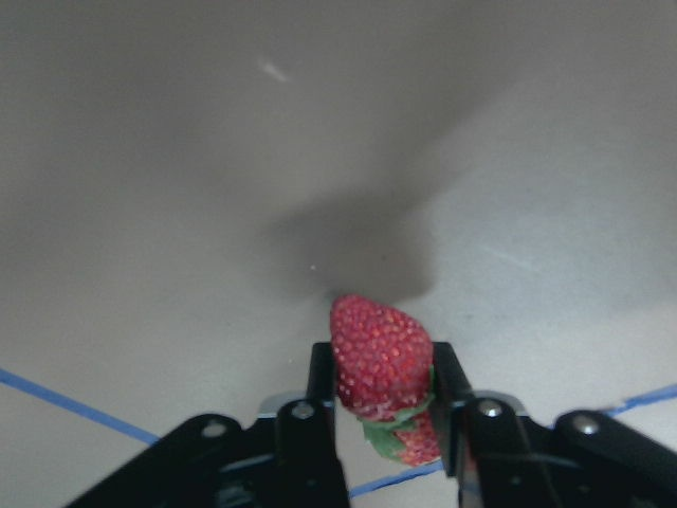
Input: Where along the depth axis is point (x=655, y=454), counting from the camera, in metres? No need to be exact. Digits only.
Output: 0.10
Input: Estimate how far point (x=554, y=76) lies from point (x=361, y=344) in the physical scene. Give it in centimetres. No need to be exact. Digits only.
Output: 8
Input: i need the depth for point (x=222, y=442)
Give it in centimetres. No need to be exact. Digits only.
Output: 10
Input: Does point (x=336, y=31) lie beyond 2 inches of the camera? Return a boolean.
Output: true
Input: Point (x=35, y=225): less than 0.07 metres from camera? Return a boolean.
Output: false
